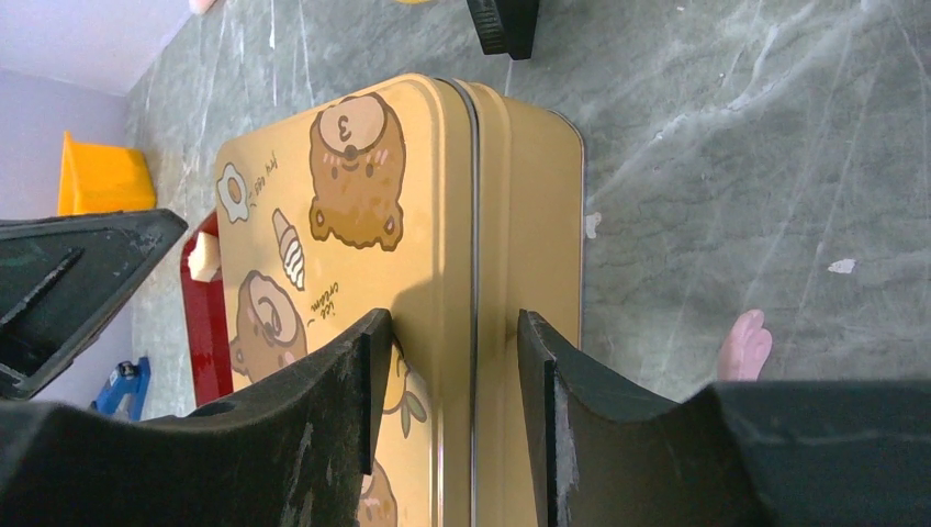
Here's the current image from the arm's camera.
Turn the image a quarter turn anticlockwise: which of the gold bear-printed tin lid at (344, 181) or the pink paw stick at (741, 357) is then nearer the left-hand edge? The gold bear-printed tin lid.
To set a sponge in the opposite half of the image from the pink paw stick at (741, 357), should the robot put it in the right or left half? Left.
In a horizontally flipped copy of this photo, which side of the gold bear-printed tin lid at (344, 181) would the pink paw stick at (741, 357) be on: right or left? Left.
